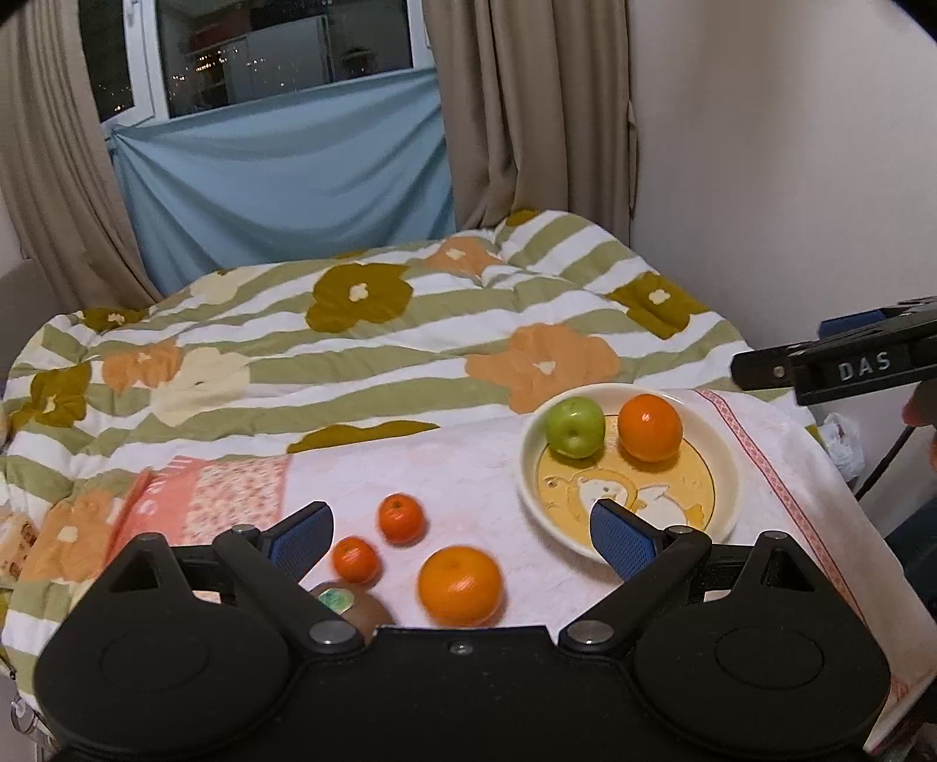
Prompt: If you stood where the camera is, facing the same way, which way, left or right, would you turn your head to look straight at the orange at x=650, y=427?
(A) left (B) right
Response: B

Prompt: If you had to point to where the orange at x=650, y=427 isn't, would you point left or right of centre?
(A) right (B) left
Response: B

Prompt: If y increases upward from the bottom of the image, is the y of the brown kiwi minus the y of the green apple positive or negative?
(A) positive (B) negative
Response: B

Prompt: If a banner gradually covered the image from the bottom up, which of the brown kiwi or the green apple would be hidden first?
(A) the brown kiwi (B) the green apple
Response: A

